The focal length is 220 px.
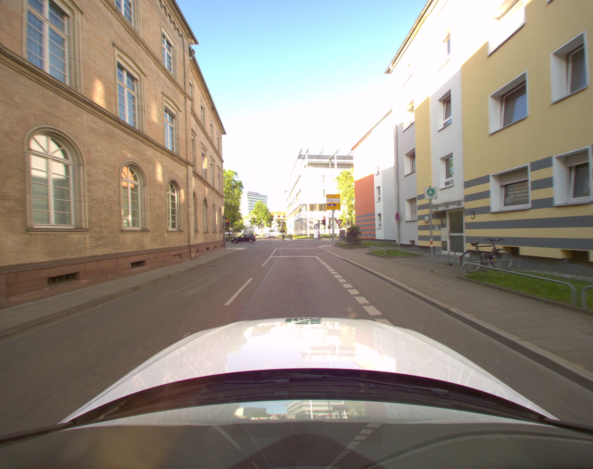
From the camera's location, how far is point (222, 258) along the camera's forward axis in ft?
51.7

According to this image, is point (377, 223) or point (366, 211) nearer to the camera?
point (377, 223)

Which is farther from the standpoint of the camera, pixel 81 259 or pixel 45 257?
pixel 81 259

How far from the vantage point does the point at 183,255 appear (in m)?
12.8

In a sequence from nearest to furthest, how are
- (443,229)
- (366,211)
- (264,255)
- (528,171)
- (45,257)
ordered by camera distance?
(45,257) < (528,171) < (443,229) < (264,255) < (366,211)

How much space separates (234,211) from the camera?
48.2 meters

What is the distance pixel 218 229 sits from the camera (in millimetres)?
23306

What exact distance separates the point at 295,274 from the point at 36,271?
709 centimetres

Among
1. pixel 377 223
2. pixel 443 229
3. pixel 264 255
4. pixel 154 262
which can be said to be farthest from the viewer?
pixel 377 223

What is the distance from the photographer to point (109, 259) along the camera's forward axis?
25.8 feet

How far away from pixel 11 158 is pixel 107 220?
9.45 feet

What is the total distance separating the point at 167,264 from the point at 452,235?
14.0m

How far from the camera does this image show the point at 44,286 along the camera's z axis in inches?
230

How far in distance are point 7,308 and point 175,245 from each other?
23.6ft

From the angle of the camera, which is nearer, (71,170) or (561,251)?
(561,251)

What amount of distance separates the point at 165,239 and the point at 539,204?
14.7 metres

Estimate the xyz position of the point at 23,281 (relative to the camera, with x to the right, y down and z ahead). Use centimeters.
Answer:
(-677, 116, 543)

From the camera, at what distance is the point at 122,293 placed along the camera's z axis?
6454 mm

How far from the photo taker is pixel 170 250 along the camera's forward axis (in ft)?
38.0

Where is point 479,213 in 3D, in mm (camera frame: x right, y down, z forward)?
(6811, -731, 8458)

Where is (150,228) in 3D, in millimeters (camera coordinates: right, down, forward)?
(-6875, -222, 10143)

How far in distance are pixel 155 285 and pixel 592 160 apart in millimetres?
12699

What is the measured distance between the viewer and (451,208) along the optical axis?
32.9ft
